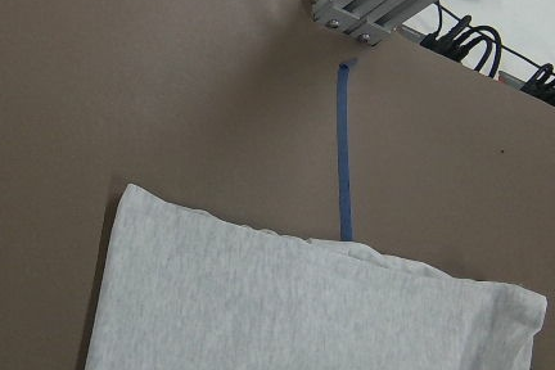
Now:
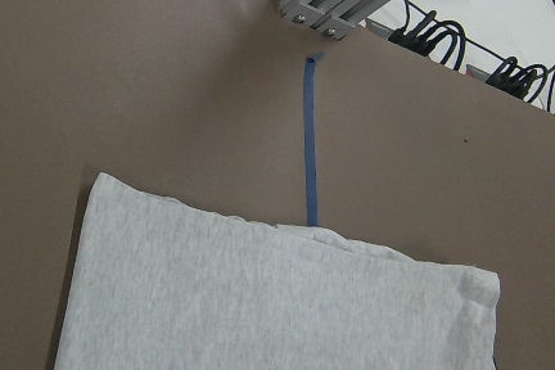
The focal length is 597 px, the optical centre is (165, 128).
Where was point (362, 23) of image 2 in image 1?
[396, 28]
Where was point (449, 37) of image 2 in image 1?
[483, 43]
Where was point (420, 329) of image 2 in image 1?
[458, 350]
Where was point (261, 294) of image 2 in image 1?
[294, 312]
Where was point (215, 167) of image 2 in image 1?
[246, 178]
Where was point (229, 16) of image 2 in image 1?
[260, 20]
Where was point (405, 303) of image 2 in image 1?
[442, 322]
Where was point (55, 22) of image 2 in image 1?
[83, 26]
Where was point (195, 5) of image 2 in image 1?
[226, 9]
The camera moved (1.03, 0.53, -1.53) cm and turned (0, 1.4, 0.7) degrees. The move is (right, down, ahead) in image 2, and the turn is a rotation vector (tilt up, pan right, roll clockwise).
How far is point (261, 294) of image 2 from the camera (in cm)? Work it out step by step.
Match in image 1: (294, 312)
Lens distortion: small
With the camera's turn undone = (294, 312) rotated by (0, -1.4, -0.7) degrees = (281, 310)
Parallax in x = 281 - 261 = 20 px
Pixels from centre = 281 - 165 = 116 px
Depth = (focal length * move right - pixels from centre * move ahead) / parallax = (597 * 1.03 - 116 * (-1.53)) / 20 = (614.91 - (-177.48)) / 20 = 792.39 / 20 = 39.6 cm
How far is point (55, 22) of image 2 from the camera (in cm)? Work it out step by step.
Match in image 1: (83, 26)
Lens distortion: small
With the camera's turn undone = (83, 26) rotated by (0, -1.4, -0.7) degrees = (67, 27)
Parallax in x = 67 - 55 = 12 px
Pixels from centre = 67 - 165 = -98 px
Depth = (focal length * move right - pixels from centre * move ahead) / parallax = (597 * 1.03 - (-98) * (-1.53)) / 12 = (614.91 - 149.94) / 12 = 464.97 / 12 = 38.7 cm
